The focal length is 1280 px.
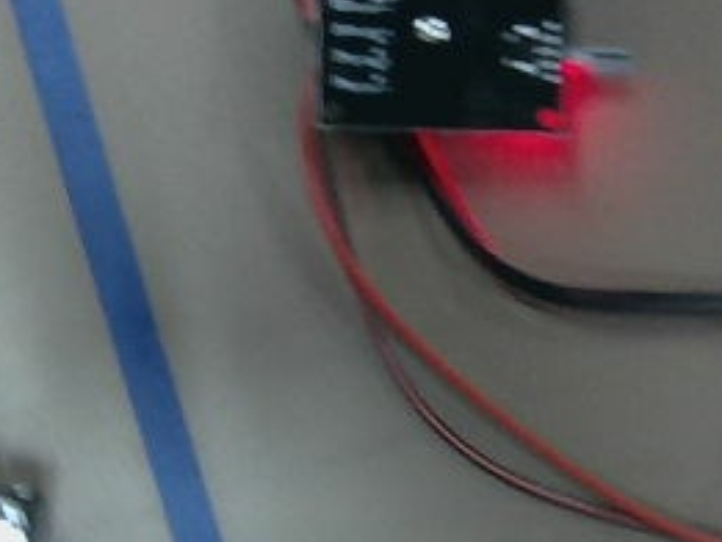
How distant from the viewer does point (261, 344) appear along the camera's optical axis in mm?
270

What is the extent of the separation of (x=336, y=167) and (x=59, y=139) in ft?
0.19

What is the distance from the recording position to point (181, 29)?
0.27 meters

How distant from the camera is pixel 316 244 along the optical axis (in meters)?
0.27

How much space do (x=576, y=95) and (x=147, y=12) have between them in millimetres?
90

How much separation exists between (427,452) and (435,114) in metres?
0.07

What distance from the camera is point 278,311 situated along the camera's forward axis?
27.0 centimetres

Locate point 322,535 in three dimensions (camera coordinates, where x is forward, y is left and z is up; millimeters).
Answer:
(273, 8, -57)

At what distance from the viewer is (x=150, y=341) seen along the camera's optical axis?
268mm

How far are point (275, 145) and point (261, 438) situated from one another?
0.06m

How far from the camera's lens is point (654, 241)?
0.28 meters

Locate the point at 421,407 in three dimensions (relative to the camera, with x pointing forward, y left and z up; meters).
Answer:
(0.272, -0.013, -0.029)

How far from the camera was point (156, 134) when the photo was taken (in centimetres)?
26.6

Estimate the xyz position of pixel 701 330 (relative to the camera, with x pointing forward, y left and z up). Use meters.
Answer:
(0.278, -0.072, -0.013)

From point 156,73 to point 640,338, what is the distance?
11.6 cm

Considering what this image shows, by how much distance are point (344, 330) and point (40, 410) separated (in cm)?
6.7

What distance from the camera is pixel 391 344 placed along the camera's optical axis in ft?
0.89

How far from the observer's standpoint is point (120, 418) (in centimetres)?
26.8
